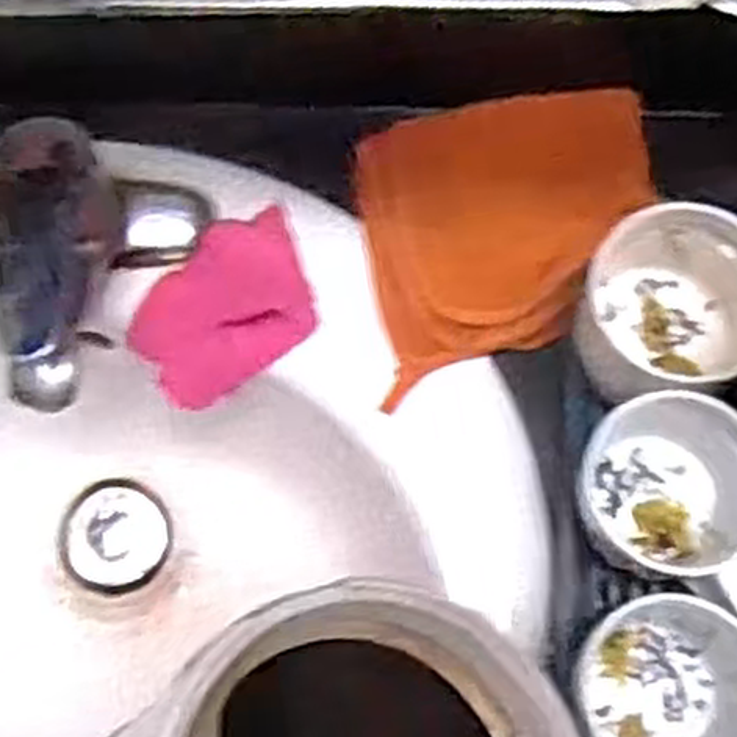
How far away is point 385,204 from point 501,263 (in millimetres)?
69

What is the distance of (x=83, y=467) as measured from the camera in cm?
74.8

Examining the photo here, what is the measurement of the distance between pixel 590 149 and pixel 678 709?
0.910 ft

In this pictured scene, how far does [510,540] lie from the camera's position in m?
0.594

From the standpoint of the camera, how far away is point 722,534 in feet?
1.862

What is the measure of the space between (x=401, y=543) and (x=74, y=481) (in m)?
0.240

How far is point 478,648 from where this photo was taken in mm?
359

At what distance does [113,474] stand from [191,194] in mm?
211

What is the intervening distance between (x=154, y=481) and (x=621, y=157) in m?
0.340

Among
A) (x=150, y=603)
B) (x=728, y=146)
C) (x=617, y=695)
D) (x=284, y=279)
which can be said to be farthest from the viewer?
(x=728, y=146)

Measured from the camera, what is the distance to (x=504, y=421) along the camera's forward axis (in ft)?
1.990

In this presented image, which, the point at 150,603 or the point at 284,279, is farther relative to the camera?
the point at 150,603

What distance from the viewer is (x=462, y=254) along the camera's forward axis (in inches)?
23.98

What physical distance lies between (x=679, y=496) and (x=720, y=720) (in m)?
0.104

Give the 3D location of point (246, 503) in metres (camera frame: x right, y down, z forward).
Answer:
(-0.070, 0.078, 0.695)

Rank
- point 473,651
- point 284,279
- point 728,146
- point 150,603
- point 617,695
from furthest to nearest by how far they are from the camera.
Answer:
point 728,146, point 150,603, point 284,279, point 617,695, point 473,651

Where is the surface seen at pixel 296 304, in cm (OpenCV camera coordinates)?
(-3.7, -3.3, 61.2)

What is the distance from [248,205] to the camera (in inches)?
24.63

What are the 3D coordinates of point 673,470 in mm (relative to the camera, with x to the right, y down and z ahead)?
(150, 50, 585)

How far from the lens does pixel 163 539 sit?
29.13 inches

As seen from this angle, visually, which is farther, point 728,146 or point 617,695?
point 728,146

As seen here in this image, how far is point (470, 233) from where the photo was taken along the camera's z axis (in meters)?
0.611

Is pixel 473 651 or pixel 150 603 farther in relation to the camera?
pixel 150 603
